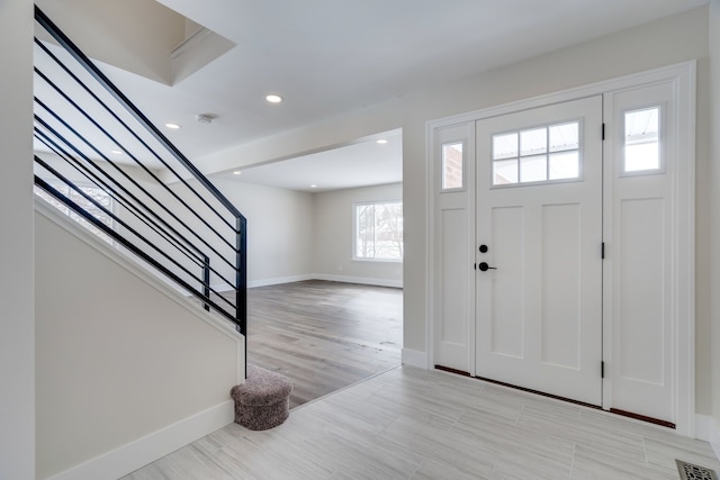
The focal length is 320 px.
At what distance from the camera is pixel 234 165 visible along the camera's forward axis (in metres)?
4.89

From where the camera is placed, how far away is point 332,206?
905 cm

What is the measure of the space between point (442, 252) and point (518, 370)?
3.64ft

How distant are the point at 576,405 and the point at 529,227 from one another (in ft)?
4.27

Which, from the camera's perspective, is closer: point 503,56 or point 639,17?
point 639,17

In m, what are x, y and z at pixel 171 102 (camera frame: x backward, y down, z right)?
(-3.21, -1.36, -1.87)

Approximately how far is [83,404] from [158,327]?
428 mm

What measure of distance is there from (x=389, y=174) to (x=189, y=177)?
12.9ft

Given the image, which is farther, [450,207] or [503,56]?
[450,207]

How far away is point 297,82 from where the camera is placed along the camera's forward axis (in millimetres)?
2793

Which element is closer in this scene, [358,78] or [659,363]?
[659,363]

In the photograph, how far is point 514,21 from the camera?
6.66 feet

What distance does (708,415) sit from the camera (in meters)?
1.88

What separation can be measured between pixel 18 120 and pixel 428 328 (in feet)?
9.31

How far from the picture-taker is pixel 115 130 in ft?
13.8

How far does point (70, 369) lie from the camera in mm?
1467

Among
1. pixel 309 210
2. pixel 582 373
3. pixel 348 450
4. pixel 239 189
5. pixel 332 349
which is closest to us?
pixel 348 450

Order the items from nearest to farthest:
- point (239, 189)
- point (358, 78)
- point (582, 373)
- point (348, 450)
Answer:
1. point (348, 450)
2. point (582, 373)
3. point (358, 78)
4. point (239, 189)

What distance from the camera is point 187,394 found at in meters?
1.89

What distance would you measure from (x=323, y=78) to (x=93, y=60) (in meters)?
1.77

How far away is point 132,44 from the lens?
8.70 ft

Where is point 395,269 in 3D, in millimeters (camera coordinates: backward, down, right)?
(-7930, 719, 871)

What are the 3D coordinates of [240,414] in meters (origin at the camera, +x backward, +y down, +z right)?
(-2.08, 1.13, -0.77)
